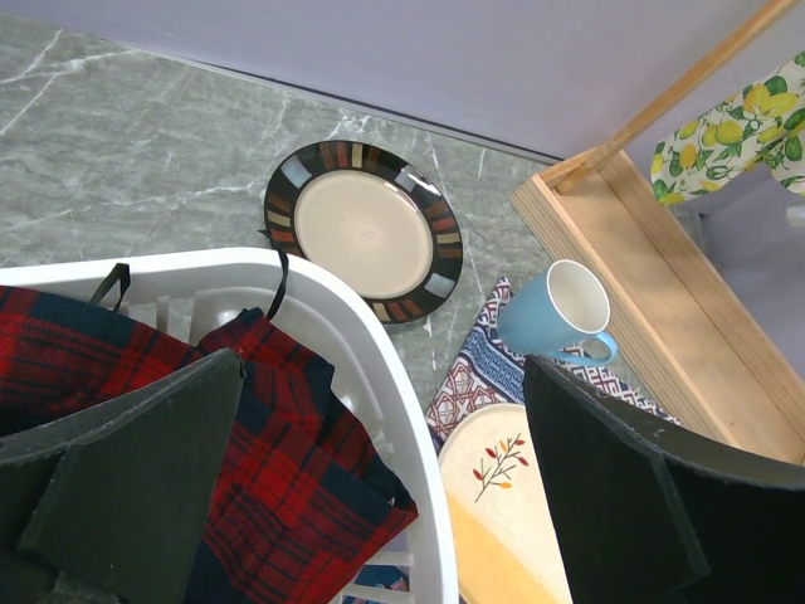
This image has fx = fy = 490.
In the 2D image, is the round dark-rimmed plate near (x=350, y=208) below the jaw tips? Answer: no
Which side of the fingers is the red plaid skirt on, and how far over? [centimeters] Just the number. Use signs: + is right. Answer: -4.2
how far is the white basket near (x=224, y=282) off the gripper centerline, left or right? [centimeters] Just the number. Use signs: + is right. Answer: -10.5
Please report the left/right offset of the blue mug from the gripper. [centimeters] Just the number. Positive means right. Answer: 14.4
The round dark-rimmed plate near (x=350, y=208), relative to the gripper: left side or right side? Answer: left
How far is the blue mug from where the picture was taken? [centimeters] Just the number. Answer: 49.5
